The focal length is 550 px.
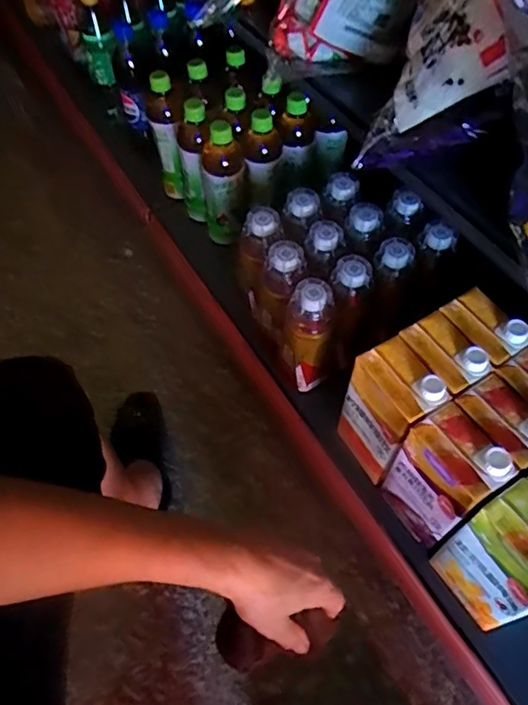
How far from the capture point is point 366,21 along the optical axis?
1.583ft

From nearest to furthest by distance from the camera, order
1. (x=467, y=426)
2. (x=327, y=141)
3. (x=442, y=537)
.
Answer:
(x=467, y=426) → (x=442, y=537) → (x=327, y=141)

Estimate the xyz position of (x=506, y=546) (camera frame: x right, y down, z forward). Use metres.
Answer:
(0.221, 0.177, 0.503)

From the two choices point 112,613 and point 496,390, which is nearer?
point 496,390

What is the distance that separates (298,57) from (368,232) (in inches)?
10.94

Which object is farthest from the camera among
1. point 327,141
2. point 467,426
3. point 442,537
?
point 327,141

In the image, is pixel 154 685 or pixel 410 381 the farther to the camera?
pixel 154 685

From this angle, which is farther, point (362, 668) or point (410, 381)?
point (362, 668)

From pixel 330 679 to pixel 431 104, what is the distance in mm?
696

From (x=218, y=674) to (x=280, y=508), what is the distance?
23.5cm

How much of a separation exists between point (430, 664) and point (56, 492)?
0.598 metres

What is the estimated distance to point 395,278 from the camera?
0.725m

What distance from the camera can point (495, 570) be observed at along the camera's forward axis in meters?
0.550

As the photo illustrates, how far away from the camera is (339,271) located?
0.701 metres

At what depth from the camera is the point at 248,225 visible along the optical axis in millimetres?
765

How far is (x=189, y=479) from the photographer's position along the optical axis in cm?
87.4

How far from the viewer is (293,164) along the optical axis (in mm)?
966

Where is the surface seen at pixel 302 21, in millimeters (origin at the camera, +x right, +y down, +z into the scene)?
(36, -314, 523)

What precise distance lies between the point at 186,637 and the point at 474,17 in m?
0.765

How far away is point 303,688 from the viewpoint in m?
0.700

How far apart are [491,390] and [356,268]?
0.223m

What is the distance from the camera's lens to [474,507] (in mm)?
522

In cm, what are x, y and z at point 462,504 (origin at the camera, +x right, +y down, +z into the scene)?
(19.3, 14.7, 53.5)
